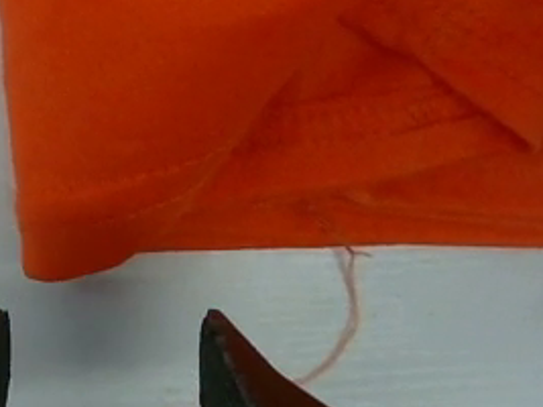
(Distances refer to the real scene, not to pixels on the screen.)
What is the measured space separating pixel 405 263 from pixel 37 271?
0.085 m

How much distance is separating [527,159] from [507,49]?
0.030m

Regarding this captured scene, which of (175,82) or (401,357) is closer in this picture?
(175,82)

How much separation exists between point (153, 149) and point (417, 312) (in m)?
0.086

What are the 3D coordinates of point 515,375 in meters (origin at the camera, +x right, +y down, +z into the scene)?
(0.060, 0.043, 0.206)

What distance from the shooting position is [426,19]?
160mm

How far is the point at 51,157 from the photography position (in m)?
0.137

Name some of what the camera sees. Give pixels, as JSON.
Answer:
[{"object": "loose thread", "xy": [352, 314]}]

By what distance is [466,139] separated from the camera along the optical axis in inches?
6.73

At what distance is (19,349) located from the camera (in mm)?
175

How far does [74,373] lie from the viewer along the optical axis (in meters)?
0.180

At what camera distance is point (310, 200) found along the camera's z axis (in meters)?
0.172

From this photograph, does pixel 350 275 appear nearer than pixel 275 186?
No

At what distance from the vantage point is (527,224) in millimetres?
189

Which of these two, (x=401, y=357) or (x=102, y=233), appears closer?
(x=102, y=233)

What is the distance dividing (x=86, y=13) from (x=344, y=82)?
0.058m

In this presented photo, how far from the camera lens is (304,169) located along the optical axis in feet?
0.542

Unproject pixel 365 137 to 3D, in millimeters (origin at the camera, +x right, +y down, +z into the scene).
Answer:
(18, -13, 166)
